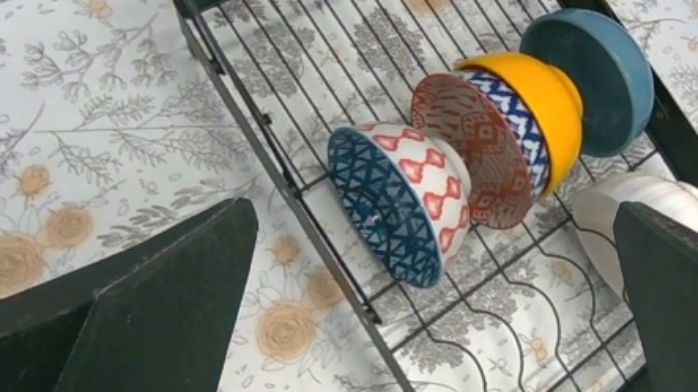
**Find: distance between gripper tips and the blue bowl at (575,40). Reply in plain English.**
Distance from the claw tips to the blue bowl at (575,40) is estimated at 0.306 m.

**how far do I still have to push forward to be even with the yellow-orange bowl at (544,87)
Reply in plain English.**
For the fingertips to be even with the yellow-orange bowl at (544,87), the arm must advance 0.199 m.

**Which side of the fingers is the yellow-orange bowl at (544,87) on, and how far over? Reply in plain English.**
The left-right offset of the yellow-orange bowl at (544,87) with respect to the end effector is 0.067 m to the right.

